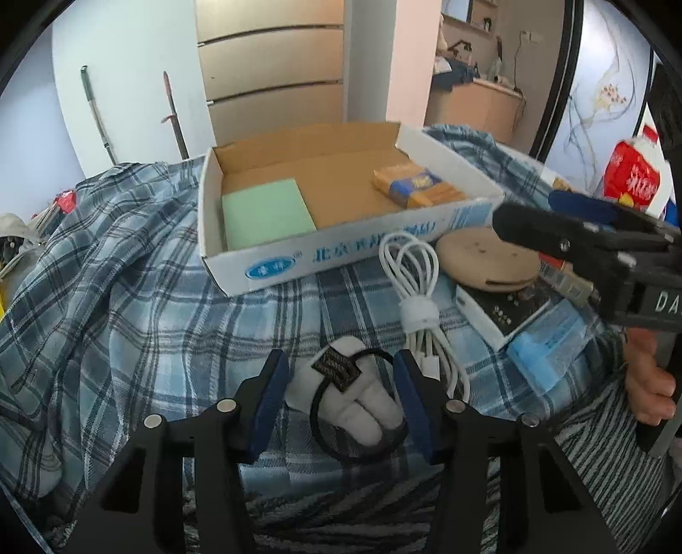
[INFO] measured depth of point (324, 98): 82.5 cm
[INFO] sensor-to-point (343, 123) distance: 26.9 cm
[INFO] point (137, 148) distance from lens: 99.0 cm
